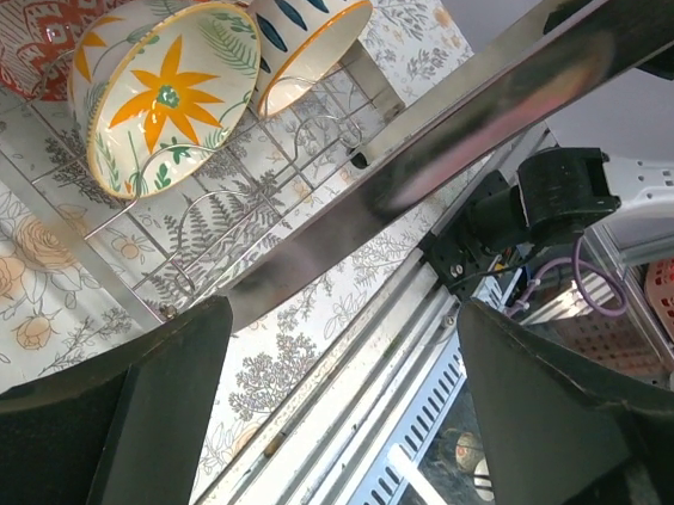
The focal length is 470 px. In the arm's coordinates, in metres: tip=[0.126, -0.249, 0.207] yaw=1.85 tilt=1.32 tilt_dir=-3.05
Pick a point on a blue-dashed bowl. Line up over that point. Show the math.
Blue-dashed bowl: at (310, 25)
Going straight down, the gripper lands at: (160, 371)
Error right in the picture ~ 0.021 m
Error up in the picture ~ 0.198 m
Picture right, in the arm's axes = (cos(yaw), sin(yaw)) = (cos(1.85), sin(1.85)) = (-0.276, 0.961)
Picture up, in the arm's axes = (-sin(yaw), cos(yaw)) = (-0.961, -0.276)
Move = error right * picture right + error up * picture up = 0.021 * (-0.276, 0.961) + 0.198 * (-0.961, -0.276) = (-0.196, -0.034) m
Target = tip + move = (0.126, -0.249) + (-0.196, -0.034) = (-0.070, -0.283) m
Length of the move = sqrt((-0.196)**2 + (-0.034)**2) = 0.199 m
Lined up already (within 0.02 m)? 0.199 >= 0.02, so no
